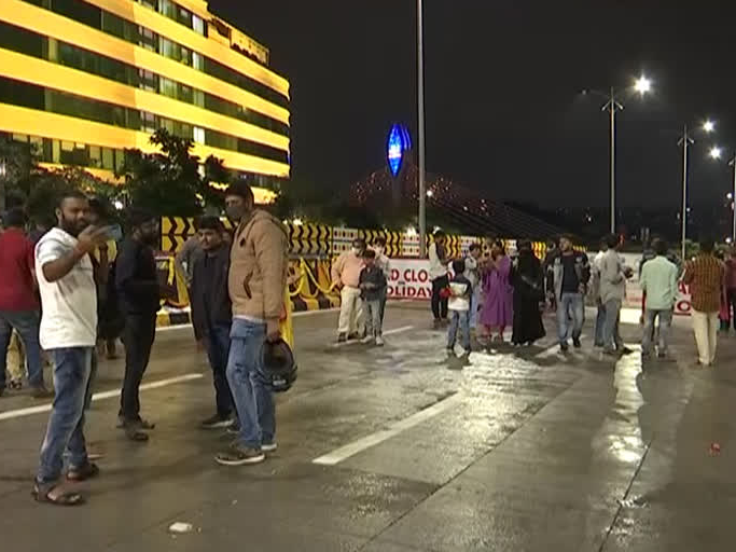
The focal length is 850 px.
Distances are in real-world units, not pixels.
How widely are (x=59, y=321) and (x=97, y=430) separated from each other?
90.3 inches

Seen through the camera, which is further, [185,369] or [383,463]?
[185,369]

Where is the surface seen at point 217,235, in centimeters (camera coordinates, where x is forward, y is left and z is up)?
(678, 121, 32)

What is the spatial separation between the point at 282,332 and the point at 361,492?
1.54 metres

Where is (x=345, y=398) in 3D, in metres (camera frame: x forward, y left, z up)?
(8.81, 0.24, -1.27)

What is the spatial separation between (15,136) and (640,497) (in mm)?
58630

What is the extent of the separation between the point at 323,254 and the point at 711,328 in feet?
38.8

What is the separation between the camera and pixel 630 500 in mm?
5466

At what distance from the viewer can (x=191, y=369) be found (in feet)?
34.7

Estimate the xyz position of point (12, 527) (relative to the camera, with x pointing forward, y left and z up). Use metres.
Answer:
(4.68, 1.97, -1.39)

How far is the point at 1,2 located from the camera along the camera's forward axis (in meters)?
56.9

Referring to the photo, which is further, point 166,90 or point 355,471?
point 166,90

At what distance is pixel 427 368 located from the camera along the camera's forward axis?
11.1 m

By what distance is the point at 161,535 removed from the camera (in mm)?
4600

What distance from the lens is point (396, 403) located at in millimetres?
8567

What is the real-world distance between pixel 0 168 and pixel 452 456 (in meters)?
39.6

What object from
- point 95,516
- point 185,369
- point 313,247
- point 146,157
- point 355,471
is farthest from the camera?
point 146,157

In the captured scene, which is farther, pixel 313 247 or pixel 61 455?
pixel 313 247

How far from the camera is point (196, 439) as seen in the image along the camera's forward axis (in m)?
6.88

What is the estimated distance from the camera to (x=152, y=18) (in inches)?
2929

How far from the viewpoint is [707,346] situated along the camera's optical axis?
11682 millimetres

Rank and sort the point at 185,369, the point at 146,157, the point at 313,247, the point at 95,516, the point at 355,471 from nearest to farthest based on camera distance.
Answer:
the point at 95,516, the point at 355,471, the point at 185,369, the point at 313,247, the point at 146,157

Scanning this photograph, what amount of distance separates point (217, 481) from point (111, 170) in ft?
216
